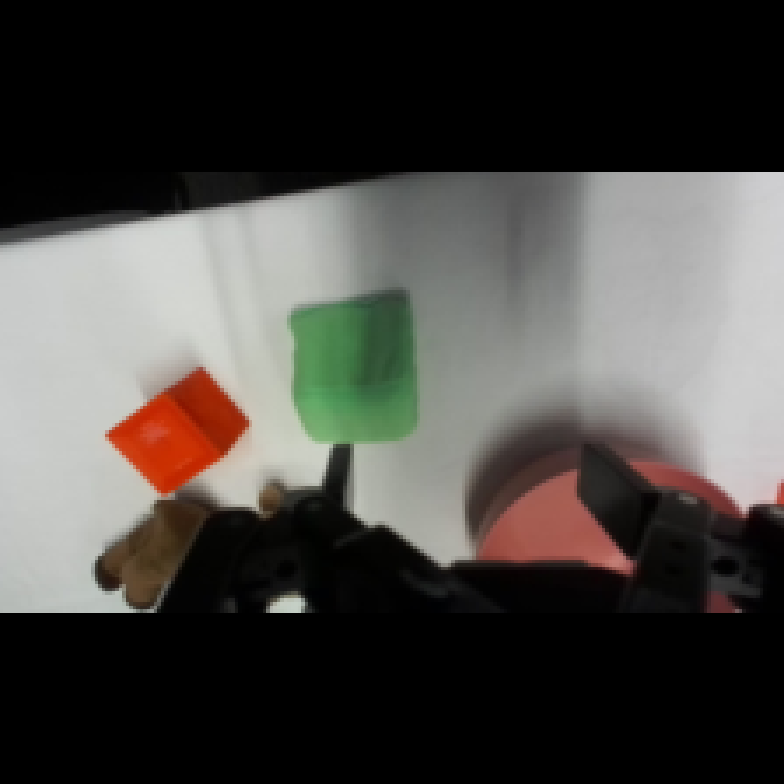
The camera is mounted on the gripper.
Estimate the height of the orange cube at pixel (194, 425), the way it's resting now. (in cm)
I'd say 5.2 cm.
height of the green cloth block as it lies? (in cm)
It stands 4.7 cm high.
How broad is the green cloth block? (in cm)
Something like 7.3 cm.
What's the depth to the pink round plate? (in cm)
Looks like 32.7 cm.
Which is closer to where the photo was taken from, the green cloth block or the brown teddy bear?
The green cloth block is nearer.
